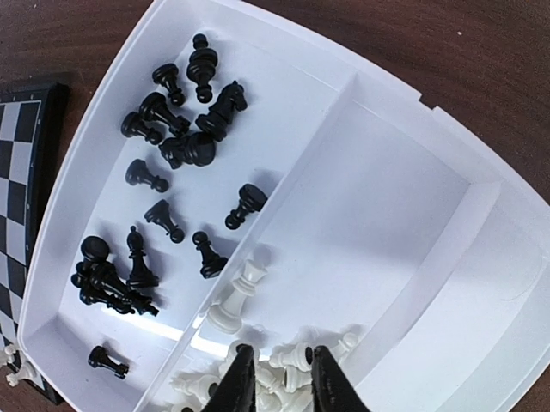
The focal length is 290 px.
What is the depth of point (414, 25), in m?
0.14
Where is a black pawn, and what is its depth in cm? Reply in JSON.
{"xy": [253, 199], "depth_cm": 13.6}
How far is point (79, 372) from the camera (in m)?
0.16
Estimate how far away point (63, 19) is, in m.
0.17
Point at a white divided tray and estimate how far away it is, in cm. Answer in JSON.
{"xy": [398, 235], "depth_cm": 13.8}
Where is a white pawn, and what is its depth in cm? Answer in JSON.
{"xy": [224, 315], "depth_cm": 13.7}
